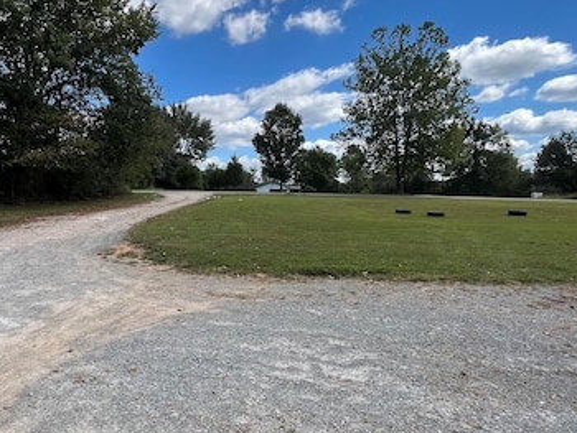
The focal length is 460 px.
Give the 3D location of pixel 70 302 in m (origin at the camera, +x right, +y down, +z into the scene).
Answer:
(-2.88, 1.13, 5.70)

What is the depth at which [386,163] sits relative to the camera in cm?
4999

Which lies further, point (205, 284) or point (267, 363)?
point (205, 284)

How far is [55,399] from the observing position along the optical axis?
10.5 feet

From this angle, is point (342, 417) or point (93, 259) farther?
point (93, 259)

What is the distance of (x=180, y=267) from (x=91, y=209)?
1507 centimetres

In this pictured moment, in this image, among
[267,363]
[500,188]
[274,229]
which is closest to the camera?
[267,363]

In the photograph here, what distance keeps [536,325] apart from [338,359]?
2.66 m

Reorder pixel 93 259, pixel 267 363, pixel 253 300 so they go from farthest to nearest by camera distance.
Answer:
pixel 93 259
pixel 253 300
pixel 267 363

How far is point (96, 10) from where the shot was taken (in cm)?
2332

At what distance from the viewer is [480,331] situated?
5090 mm

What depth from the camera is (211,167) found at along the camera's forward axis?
73.6 meters

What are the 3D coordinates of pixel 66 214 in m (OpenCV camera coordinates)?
(-9.33, -0.05, 18.35)

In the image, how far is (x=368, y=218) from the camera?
18.3m

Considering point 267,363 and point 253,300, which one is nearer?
point 267,363

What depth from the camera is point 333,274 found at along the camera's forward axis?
25.2 feet

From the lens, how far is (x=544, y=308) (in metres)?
6.10

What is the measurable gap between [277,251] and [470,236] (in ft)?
20.8

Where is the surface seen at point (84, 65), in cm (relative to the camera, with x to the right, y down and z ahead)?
(-1100, -810, 2394)

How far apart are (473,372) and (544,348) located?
3.73ft

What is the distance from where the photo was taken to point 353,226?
48.2 feet

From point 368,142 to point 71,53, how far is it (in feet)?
109

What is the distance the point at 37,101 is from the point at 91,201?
664cm
